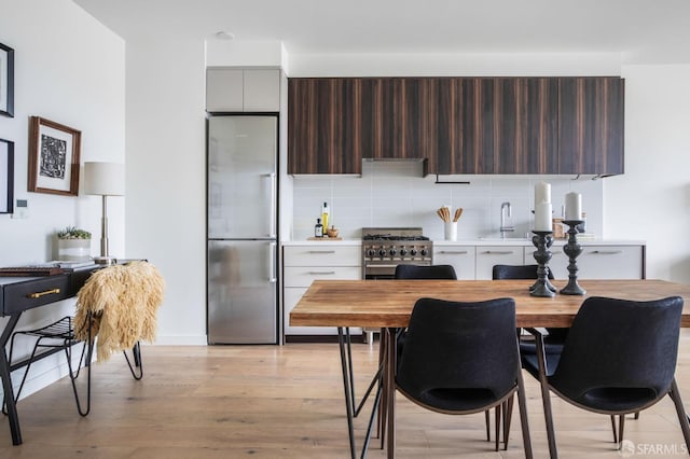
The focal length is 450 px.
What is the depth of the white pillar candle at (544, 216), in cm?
205.3
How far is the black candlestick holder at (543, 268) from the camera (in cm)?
203.7
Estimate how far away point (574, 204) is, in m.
2.02
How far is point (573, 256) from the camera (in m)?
2.07
